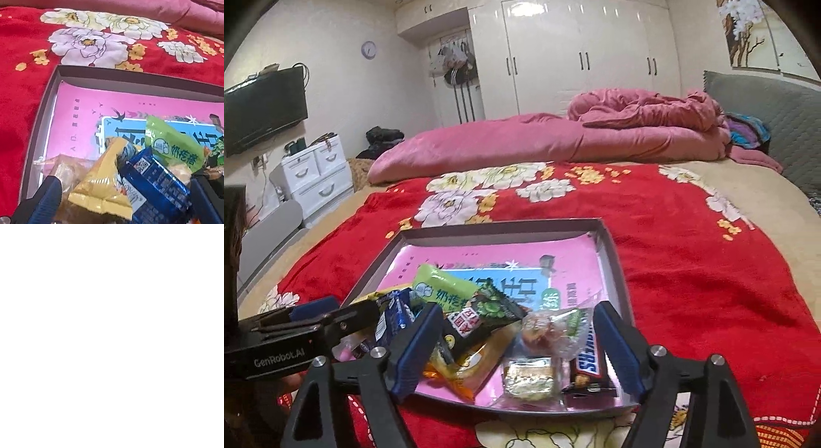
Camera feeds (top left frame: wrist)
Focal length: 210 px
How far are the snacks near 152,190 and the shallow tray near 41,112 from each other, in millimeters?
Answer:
Roughly 133 mm in a straight line.
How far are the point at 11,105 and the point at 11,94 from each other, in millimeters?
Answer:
Roughly 22 mm in a straight line.
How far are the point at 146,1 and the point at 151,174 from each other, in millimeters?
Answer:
Roughly 567 mm in a straight line.
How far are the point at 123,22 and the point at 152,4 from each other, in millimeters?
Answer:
Roughly 164 mm in a straight line.
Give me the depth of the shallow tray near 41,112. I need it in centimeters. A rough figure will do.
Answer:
Roughly 21 cm from the viewpoint.
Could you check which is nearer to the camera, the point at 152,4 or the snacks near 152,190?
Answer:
Pretty sure it's the snacks near 152,190.
